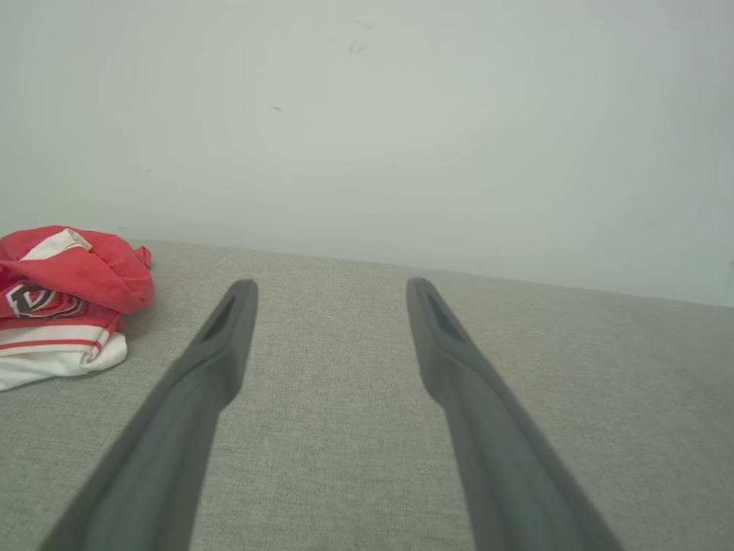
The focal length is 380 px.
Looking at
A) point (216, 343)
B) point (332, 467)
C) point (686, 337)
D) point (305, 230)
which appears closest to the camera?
point (216, 343)

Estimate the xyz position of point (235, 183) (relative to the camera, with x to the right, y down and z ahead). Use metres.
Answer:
(-0.223, -0.155, 0.611)

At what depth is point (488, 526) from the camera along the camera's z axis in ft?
0.19

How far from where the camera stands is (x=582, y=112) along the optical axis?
0.58 meters

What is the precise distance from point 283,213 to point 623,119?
1.852 ft

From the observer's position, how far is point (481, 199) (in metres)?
0.64

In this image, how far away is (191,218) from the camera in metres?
0.64

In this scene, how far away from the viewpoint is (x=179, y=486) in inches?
2.36

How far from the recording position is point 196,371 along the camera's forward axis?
0.07 meters

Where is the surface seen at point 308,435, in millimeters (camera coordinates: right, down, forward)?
(-39, 105, 247)

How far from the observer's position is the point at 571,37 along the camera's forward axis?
52.9cm

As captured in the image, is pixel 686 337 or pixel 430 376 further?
pixel 686 337

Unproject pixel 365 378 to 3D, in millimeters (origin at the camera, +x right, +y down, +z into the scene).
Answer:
(-2, 82, 299)

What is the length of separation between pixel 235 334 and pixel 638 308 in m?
0.56

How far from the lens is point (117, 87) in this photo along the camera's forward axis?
533 millimetres

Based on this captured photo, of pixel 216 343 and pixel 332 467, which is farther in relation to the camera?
pixel 332 467

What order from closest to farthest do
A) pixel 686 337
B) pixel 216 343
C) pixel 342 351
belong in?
1. pixel 216 343
2. pixel 342 351
3. pixel 686 337

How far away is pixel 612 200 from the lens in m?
0.65

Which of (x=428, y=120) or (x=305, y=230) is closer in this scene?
(x=428, y=120)

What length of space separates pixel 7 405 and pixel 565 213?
74.6cm

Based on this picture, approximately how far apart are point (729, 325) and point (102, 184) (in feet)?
3.17

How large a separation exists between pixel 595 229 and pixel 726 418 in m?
0.41

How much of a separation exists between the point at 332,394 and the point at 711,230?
2.536ft
